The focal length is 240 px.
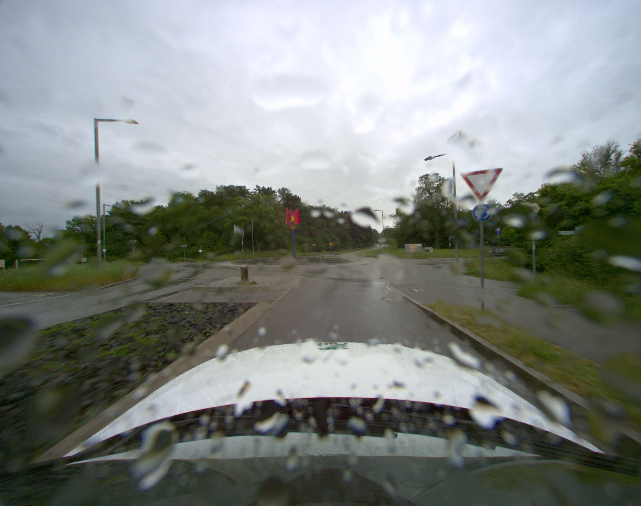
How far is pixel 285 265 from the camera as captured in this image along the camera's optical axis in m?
23.1

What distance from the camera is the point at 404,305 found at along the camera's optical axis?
669 cm

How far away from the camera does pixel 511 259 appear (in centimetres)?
2065

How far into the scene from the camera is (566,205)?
18.2 meters

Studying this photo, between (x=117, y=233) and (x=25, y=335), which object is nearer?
(x=25, y=335)

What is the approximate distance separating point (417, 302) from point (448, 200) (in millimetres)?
2858

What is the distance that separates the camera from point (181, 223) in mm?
60169

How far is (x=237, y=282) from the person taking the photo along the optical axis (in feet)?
34.6

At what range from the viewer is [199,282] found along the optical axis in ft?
42.0

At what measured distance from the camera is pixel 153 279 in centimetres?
1378

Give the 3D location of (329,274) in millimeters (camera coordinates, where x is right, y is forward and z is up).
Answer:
(320, 15745, -1460)

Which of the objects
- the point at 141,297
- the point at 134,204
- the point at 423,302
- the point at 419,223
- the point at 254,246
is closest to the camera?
the point at 423,302

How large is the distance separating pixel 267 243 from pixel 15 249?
7163cm

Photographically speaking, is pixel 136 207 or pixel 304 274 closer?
pixel 304 274

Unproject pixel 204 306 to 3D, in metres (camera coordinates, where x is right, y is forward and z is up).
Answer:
(-2.95, 5.88, -1.34)

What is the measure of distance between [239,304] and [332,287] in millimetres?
4796

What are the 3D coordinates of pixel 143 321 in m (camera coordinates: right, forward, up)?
(-3.64, 4.80, -1.38)

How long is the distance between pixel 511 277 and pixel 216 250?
4747 cm

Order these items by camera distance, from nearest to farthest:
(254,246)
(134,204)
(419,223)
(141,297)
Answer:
(141,297) < (254,246) < (419,223) < (134,204)

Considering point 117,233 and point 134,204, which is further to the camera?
point 134,204

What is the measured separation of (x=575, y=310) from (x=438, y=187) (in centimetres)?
461

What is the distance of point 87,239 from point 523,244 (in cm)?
8128

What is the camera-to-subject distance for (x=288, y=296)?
8394mm
